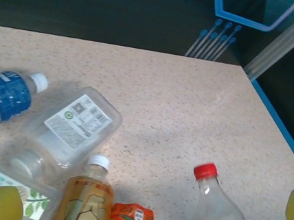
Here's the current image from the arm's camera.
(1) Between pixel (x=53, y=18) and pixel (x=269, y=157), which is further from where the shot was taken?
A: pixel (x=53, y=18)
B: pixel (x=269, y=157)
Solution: B
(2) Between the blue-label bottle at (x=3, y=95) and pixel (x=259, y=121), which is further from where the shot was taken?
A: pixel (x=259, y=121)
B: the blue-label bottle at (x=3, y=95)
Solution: A
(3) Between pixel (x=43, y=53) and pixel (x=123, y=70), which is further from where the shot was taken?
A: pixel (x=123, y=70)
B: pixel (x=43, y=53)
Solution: A
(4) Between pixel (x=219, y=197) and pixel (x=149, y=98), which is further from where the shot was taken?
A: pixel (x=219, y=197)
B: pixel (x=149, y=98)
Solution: B
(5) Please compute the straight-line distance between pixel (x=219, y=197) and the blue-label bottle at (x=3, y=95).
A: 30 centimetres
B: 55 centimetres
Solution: A
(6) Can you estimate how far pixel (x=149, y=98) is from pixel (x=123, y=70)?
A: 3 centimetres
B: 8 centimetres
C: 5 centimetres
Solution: B
